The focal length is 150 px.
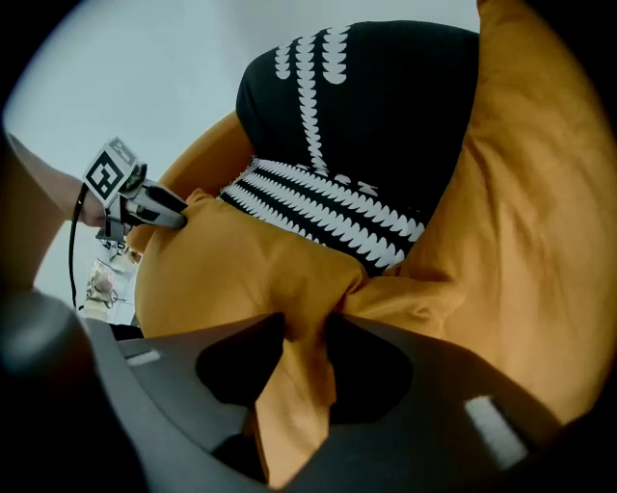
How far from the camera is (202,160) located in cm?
34.2

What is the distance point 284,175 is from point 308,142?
10.7cm

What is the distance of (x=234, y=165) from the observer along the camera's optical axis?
1.352 ft

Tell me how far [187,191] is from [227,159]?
0.16 meters

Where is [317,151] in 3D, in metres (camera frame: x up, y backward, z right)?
(0.218, -0.303, 0.020)

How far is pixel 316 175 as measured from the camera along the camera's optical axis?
1.109ft

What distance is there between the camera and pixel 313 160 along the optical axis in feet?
1.09

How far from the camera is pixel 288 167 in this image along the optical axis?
1.265ft

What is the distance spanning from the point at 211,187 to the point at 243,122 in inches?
8.96

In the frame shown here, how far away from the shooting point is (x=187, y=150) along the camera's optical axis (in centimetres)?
31.5

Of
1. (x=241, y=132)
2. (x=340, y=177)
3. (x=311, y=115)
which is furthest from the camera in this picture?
(x=241, y=132)

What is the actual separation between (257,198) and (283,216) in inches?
4.38

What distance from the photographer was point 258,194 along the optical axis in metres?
0.36

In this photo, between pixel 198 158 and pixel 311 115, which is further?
pixel 198 158

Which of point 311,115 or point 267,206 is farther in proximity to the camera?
point 267,206

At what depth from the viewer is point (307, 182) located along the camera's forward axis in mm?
336

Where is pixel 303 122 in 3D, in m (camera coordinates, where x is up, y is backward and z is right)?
(0.270, -0.263, -0.013)

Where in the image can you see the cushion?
(217, 270)
